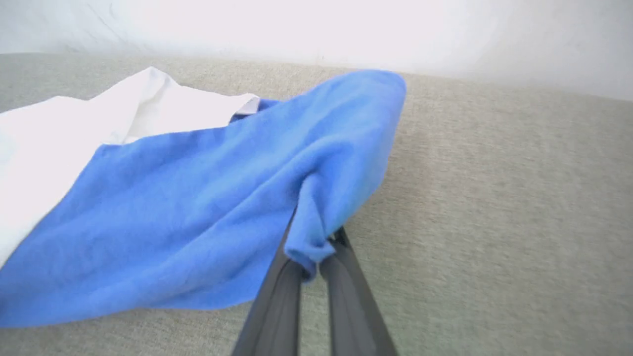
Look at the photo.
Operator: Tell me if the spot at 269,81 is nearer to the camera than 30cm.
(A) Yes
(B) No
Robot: A
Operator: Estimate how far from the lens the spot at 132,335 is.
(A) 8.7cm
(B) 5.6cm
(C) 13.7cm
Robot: C
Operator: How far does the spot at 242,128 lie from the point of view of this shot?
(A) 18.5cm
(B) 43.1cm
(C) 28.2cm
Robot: A
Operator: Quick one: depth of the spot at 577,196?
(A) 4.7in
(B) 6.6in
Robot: B
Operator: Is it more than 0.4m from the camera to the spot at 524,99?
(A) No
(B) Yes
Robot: A
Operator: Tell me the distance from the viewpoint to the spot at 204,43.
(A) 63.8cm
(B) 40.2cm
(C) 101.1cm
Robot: B
